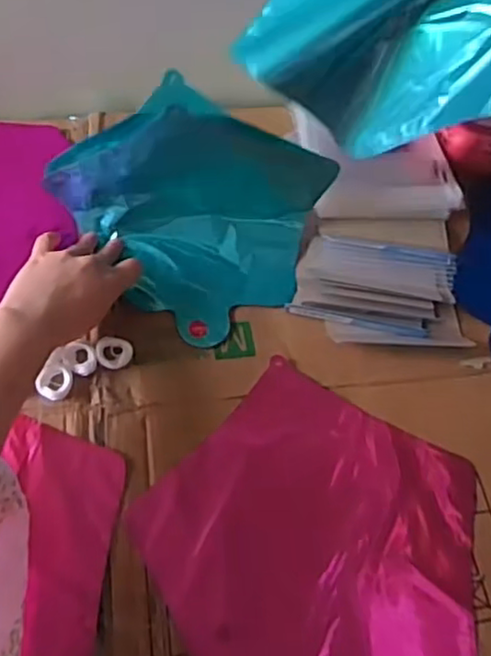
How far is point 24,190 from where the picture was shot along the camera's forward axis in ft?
1.989

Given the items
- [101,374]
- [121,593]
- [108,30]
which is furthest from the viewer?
[108,30]

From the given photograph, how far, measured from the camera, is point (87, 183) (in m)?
0.547

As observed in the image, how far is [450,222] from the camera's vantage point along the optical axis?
63.4 centimetres

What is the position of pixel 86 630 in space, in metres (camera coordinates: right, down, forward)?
(-0.101, 0.187, 0.442)

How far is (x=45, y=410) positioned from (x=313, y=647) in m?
0.241

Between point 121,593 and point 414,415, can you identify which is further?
point 414,415

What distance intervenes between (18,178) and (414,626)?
0.491 metres

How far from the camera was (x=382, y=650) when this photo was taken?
46.4 cm

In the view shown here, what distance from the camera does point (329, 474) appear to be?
0.503 m

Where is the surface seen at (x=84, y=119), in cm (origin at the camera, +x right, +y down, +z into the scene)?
(-17.1, -22.1, 66.2)

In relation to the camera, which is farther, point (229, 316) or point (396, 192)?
point (396, 192)

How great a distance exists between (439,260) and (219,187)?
210mm

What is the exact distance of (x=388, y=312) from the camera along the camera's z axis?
0.567 meters

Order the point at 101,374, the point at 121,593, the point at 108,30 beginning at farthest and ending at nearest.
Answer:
the point at 108,30 → the point at 101,374 → the point at 121,593

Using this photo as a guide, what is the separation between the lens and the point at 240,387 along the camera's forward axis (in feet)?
1.721

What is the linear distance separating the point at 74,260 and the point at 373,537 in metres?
0.293

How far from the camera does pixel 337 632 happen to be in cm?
46.5

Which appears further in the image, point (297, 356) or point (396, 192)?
point (396, 192)

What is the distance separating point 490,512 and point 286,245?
261mm

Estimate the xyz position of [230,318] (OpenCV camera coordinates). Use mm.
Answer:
(-13, -10, 557)

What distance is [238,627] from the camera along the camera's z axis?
0.458m
